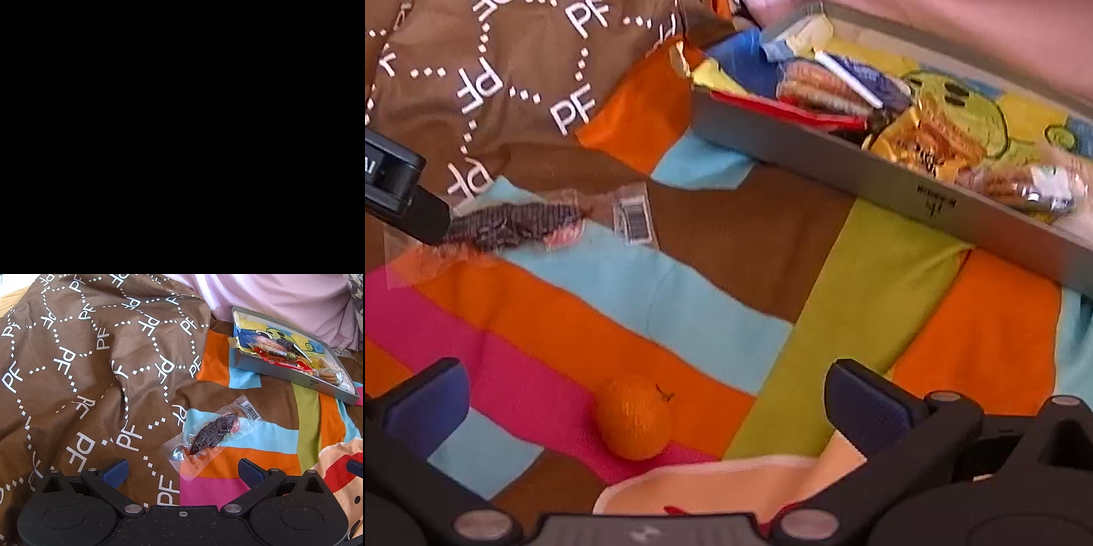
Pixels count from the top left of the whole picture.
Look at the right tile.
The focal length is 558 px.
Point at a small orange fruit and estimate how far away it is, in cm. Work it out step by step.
Pixel: (634, 417)
Endpoints: (597, 428), (670, 409)
Size in pixels = √((670 - 597)² + (428 - 409)²) = 75 px
True size ≈ 3.0 cm
Distance = focal length × true size / size in pixels = 558 × 3.0 / 75 = 22.3 cm
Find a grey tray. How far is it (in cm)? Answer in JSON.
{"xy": [927, 196], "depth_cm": 28.0}
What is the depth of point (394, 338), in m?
0.238
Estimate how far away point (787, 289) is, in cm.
27.5
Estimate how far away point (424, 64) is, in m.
0.321
